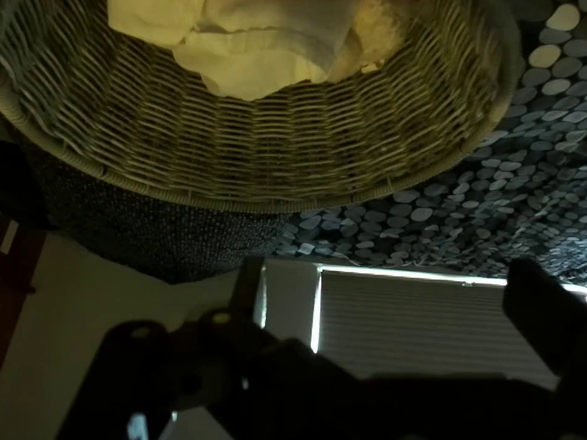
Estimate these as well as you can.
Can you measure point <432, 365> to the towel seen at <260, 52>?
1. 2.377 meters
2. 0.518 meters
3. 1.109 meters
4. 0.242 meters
3
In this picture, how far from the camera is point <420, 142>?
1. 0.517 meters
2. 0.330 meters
2
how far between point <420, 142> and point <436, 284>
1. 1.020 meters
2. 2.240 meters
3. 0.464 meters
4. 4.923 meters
1
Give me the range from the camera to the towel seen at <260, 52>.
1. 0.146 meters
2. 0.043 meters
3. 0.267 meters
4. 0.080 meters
3
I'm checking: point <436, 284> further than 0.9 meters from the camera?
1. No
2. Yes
2
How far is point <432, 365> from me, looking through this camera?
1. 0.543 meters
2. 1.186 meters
2
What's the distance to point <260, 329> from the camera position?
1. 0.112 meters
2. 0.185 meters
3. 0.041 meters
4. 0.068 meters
1
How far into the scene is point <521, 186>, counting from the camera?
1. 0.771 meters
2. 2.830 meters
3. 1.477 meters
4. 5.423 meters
1
